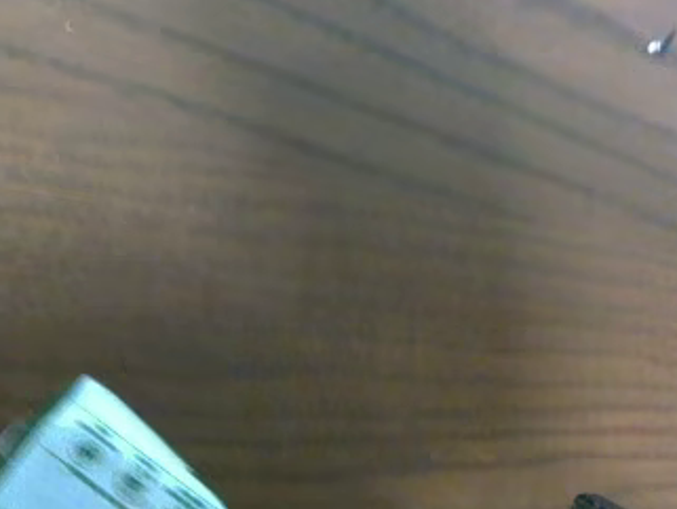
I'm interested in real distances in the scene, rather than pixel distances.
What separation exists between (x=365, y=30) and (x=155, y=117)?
62 mm

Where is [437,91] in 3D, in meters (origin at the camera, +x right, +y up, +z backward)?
(0.024, 0.041, -0.185)

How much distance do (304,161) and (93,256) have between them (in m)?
0.055

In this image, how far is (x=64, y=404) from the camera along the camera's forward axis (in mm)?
101

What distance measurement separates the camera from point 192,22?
0.530 ft

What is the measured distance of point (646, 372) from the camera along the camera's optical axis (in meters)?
0.187

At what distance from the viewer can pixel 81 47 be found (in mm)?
148

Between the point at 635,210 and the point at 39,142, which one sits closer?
the point at 39,142

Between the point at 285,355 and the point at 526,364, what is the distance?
0.061 meters

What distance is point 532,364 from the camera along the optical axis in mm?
174

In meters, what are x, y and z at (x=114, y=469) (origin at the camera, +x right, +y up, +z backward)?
(-0.034, -0.033, -0.100)

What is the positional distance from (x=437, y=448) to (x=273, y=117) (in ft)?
0.279

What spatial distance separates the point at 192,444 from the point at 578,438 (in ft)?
0.310

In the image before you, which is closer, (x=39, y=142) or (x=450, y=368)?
(x=39, y=142)

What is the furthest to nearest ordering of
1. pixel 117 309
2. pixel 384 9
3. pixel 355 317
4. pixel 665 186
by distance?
pixel 665 186, pixel 384 9, pixel 355 317, pixel 117 309

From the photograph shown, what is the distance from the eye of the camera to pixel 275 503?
138 millimetres

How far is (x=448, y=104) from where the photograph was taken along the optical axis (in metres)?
0.185

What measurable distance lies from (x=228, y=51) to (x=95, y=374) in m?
0.082

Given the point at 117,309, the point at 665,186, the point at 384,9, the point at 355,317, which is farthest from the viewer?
the point at 665,186

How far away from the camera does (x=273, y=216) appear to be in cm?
15.6

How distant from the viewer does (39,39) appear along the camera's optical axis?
0.475ft

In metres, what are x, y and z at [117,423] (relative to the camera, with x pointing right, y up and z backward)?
(-0.035, -0.027, -0.103)

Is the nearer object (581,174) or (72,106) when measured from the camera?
(72,106)
